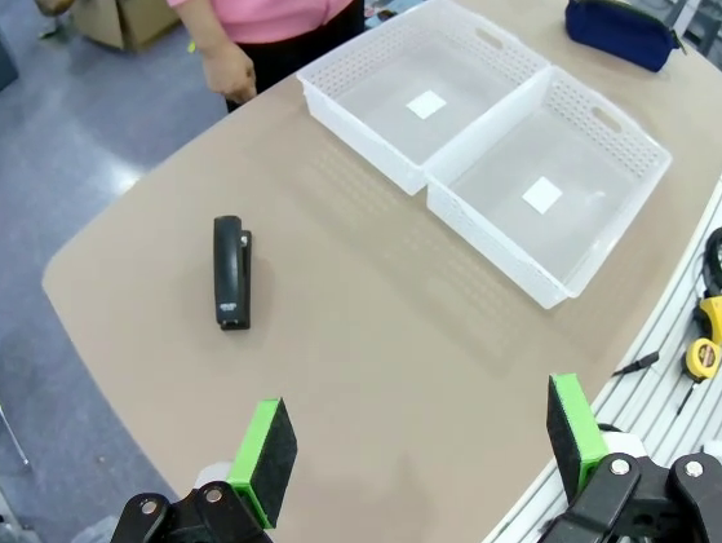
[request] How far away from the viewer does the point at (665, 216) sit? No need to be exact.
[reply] 573 mm
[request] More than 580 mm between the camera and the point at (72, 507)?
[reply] yes
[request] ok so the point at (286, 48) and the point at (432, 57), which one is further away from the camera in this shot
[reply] the point at (286, 48)
